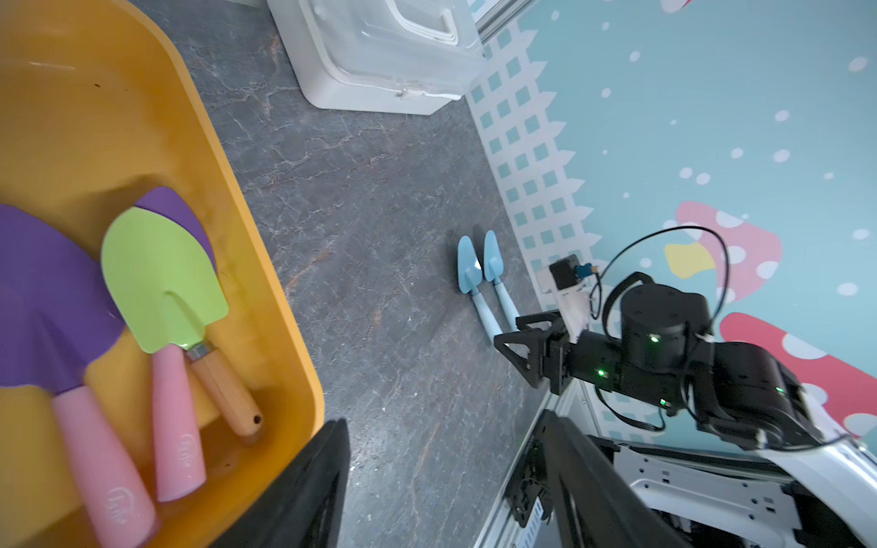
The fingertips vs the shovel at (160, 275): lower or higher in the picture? lower
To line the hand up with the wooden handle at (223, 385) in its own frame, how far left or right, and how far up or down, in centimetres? 17.5 cm left, 10.2 cm down
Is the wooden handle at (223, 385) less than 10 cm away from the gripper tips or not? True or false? false
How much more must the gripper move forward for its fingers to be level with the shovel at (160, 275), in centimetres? 14.7 cm
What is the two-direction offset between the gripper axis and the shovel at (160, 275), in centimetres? 22.0 cm left, 2.5 cm down
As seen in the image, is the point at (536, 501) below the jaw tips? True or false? true
